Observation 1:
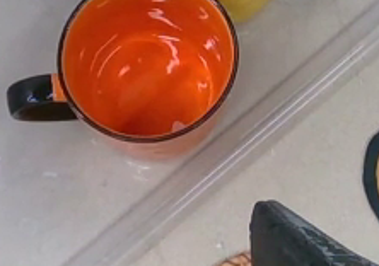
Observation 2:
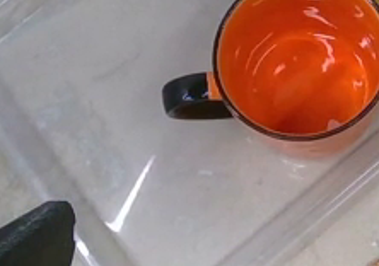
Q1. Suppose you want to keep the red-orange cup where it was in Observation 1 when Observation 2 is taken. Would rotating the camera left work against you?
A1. yes

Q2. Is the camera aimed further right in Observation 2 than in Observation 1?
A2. no

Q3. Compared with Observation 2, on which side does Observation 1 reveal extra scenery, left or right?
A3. right

